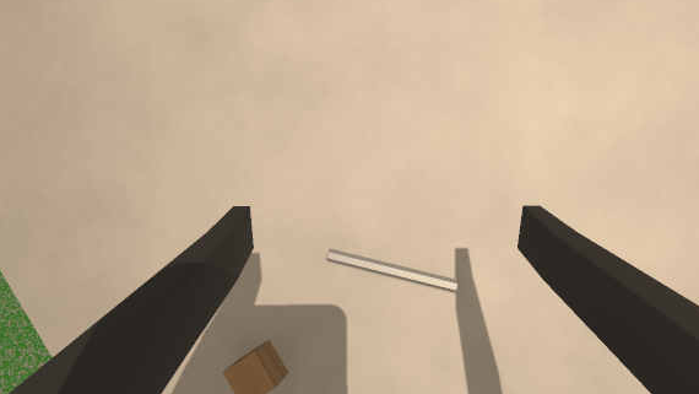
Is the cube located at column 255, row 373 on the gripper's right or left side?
left
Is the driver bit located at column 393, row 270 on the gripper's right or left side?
right
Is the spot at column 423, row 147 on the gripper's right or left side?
right
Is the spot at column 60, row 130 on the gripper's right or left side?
left
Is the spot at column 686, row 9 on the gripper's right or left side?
right
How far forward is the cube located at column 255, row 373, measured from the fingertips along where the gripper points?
5.3 cm
